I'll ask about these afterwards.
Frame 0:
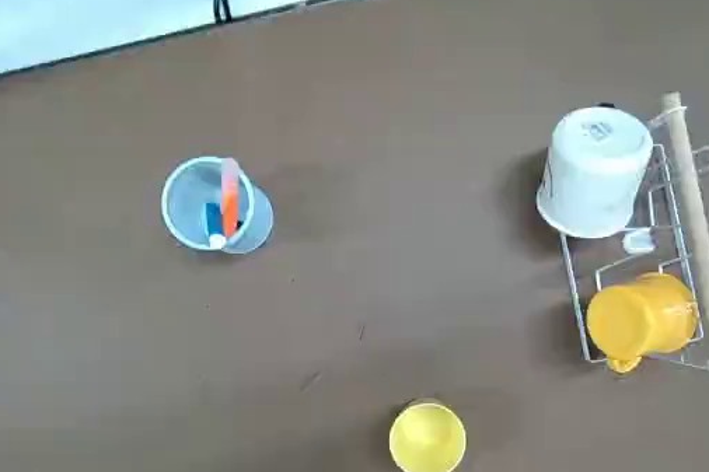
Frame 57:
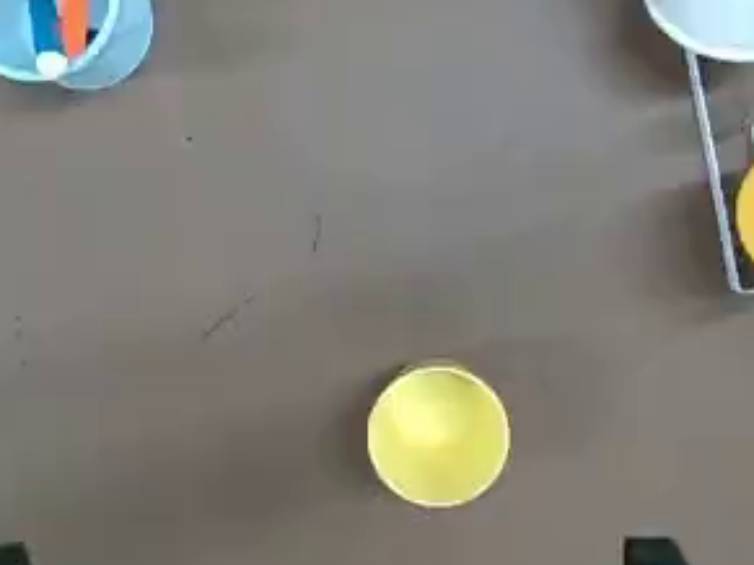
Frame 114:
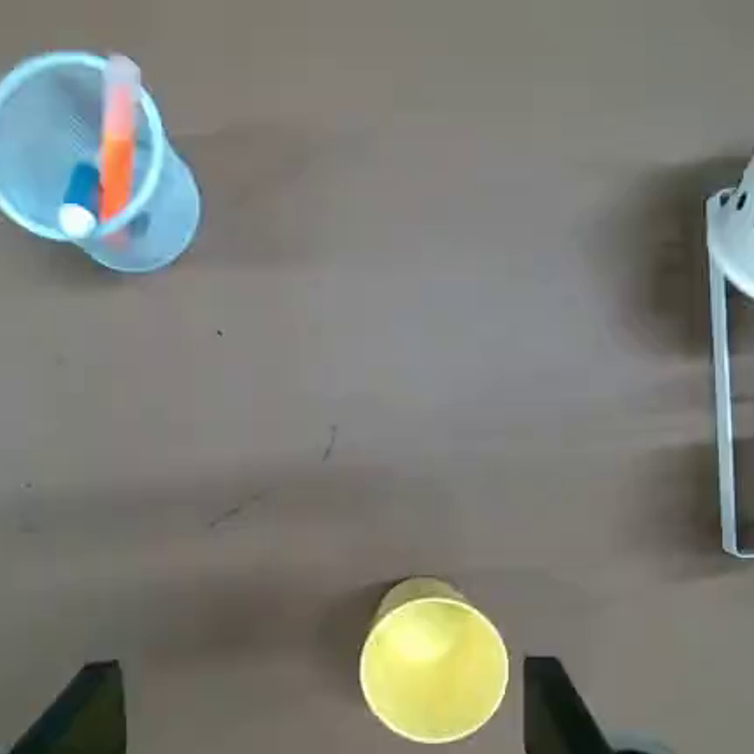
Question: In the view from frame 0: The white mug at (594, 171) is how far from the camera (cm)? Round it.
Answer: 46 cm

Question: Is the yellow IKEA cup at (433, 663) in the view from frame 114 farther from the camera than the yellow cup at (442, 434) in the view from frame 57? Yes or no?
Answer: no

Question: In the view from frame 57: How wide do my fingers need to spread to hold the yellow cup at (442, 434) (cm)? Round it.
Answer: 8 cm

